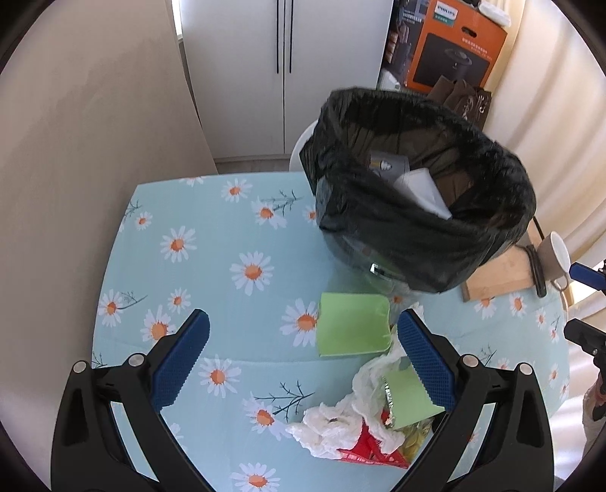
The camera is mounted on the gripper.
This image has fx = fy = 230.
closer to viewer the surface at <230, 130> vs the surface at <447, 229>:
The surface at <447, 229>
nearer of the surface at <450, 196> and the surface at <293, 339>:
The surface at <293, 339>
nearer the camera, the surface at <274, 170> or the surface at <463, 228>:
The surface at <463, 228>
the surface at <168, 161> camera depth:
56.8 cm
